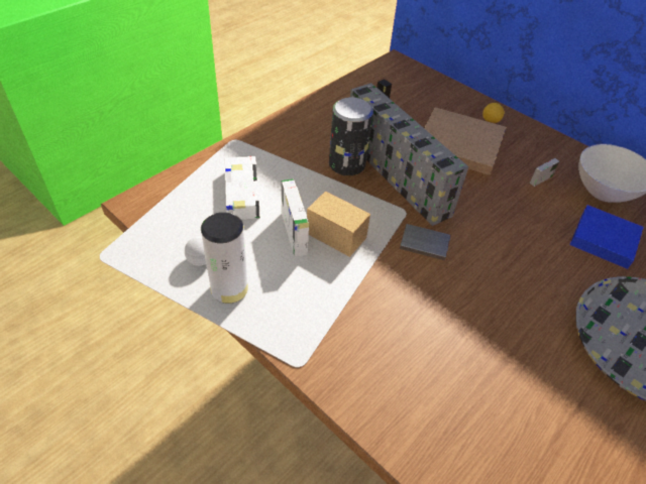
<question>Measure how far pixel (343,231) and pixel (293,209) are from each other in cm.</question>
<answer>8.0</answer>
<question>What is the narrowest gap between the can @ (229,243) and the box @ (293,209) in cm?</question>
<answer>8.4</answer>
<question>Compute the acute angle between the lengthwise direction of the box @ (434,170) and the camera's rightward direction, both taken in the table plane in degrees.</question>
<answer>58</answer>
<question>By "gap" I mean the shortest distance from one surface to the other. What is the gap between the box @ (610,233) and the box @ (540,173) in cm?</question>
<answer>9.1</answer>
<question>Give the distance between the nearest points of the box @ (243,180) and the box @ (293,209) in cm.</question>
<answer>3.4</answer>
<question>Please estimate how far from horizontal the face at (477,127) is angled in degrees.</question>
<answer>0</answer>
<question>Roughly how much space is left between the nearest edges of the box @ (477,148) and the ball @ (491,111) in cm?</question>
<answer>1.4</answer>
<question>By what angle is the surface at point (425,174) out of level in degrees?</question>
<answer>90</answer>
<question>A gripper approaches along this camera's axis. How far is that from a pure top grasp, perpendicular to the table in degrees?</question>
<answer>42</answer>
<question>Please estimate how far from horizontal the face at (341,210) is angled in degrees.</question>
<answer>0</answer>
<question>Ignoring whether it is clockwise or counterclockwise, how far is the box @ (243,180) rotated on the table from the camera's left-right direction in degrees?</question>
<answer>82</answer>
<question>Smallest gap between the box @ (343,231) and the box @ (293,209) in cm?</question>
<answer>0.8</answer>
